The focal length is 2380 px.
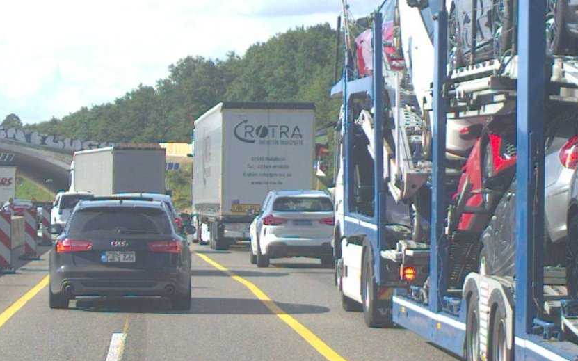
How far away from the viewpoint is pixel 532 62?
17.8 meters

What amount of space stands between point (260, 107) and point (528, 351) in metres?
47.5

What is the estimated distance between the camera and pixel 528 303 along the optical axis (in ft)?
55.5

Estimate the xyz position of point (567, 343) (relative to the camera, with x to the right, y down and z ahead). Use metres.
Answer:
(1.81, 1.05, 15.57)

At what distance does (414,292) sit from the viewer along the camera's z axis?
26597mm

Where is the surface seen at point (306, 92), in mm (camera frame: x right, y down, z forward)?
(474, -2345, 64343)

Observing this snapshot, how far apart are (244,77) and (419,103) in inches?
1526

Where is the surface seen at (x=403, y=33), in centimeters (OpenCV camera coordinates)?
(124, -158, 2604)

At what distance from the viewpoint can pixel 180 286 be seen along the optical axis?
29891 millimetres

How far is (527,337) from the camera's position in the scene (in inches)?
683

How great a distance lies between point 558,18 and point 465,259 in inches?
393

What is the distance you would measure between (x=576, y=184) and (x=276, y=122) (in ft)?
155

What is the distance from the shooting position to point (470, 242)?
68.3 feet

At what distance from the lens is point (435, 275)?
83.7 feet

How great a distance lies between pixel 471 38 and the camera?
2083 centimetres

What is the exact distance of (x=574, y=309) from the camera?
1597 centimetres
